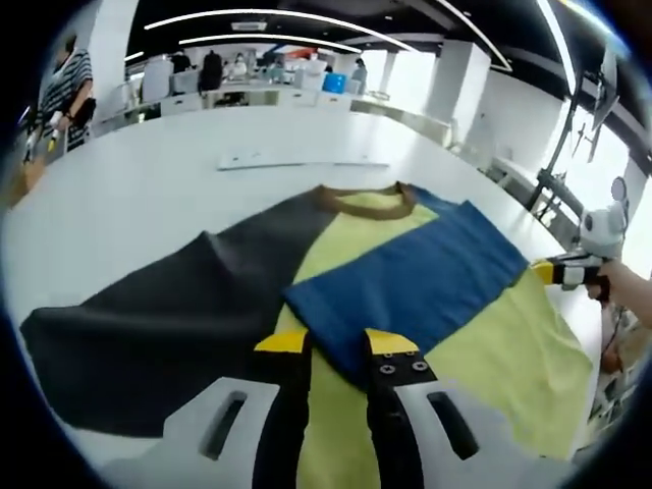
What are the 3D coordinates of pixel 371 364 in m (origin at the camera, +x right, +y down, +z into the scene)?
(0.015, 0.052, 0.080)

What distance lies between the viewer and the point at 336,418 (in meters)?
0.09

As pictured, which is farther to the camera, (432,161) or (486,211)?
(432,161)

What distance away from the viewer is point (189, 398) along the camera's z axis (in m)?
0.07

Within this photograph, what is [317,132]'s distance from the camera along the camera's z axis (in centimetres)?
45.6

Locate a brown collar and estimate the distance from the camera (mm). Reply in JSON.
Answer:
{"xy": [381, 213], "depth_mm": 236}

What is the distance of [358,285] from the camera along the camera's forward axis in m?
0.15

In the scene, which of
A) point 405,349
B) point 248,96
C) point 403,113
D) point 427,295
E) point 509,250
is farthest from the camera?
point 248,96

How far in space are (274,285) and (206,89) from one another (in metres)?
2.21

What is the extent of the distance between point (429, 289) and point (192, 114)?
0.84 meters

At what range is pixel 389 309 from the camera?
0.15m

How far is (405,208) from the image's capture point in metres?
0.26

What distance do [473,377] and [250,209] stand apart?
25.0 cm

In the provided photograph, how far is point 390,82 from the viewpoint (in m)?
4.18

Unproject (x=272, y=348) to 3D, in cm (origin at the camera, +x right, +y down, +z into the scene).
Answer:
(-3.0, 5.1, 9.0)

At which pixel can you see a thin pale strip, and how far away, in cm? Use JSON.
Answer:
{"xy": [301, 163], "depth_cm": 30.8}

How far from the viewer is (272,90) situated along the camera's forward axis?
66.32 inches

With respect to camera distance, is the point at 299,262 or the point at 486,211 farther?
the point at 486,211

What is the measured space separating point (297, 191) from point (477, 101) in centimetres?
449.9

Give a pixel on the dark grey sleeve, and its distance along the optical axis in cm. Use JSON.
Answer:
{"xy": [163, 320], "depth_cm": 9.7}
